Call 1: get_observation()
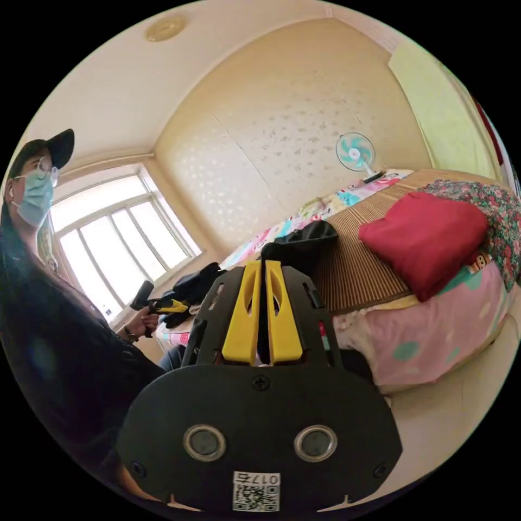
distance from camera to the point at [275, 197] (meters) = 1.71
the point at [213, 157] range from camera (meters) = 1.73
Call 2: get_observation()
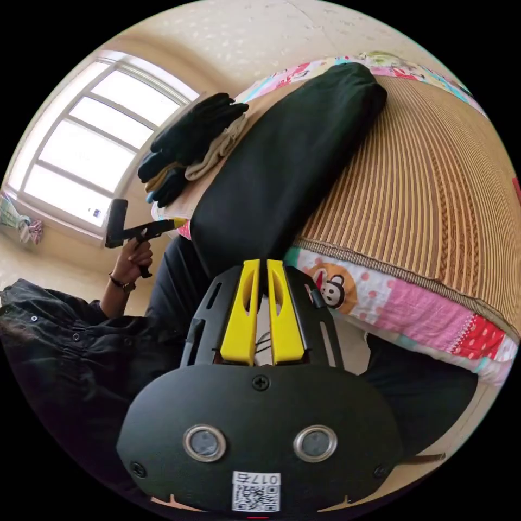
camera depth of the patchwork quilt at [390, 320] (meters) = 0.11
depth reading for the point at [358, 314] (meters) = 0.14
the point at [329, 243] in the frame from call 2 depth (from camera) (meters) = 0.16
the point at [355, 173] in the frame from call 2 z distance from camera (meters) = 0.16
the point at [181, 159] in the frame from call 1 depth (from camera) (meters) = 1.92
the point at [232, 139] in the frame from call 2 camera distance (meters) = 0.39
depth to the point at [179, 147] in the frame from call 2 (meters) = 0.38
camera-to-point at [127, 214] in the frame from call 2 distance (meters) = 1.06
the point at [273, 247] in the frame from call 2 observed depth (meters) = 0.19
